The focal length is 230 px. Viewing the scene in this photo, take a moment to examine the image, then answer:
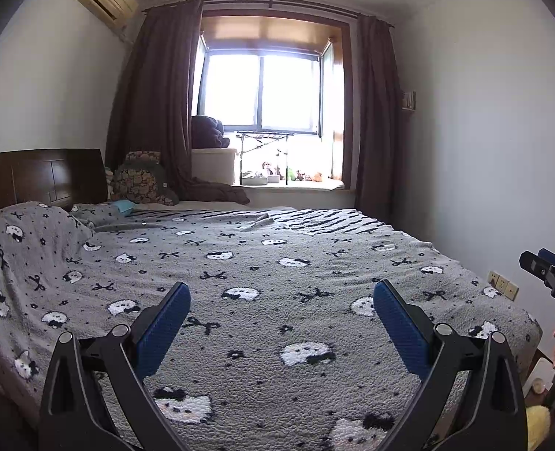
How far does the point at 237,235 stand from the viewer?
38.43 inches

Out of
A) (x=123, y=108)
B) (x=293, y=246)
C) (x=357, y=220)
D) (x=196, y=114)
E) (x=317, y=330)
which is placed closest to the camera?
(x=317, y=330)

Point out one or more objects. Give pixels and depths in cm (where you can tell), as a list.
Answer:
- grey cat-and-bow blanket (268,276): 63.7 cm
- white box (213,165): 174.6 cm
- dark wooden headboard (45,178)
- window sill (292,185)

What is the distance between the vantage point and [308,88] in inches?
91.94

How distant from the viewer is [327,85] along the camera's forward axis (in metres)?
2.165

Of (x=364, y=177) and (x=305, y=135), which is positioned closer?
(x=364, y=177)

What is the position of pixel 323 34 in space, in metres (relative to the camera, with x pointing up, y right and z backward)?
(2.118, 0.494, -1.802)

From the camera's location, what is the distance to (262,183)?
6.439ft

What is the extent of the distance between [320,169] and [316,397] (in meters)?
2.478

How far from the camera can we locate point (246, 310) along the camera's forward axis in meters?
0.491

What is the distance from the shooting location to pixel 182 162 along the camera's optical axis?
1587 mm

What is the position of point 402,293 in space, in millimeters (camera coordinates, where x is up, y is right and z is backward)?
(-187, 338, -526)

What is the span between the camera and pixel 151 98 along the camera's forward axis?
141.5 centimetres

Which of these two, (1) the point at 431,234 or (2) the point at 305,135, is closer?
(1) the point at 431,234

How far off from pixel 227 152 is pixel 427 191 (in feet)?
5.510

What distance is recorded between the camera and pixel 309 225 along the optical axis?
118.8cm

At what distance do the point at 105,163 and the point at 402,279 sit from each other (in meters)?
2.114

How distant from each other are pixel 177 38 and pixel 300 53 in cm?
149.9
